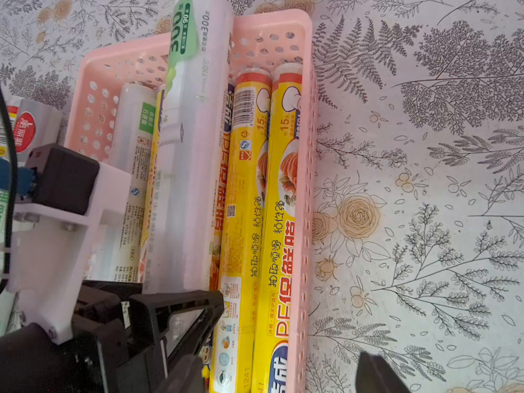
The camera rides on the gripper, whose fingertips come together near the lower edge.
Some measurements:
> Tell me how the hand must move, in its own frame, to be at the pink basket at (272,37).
left: 7mm / up: 89mm / forward: 246mm
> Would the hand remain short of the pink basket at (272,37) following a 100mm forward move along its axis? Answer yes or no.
yes
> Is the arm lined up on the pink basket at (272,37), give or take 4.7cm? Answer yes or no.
no
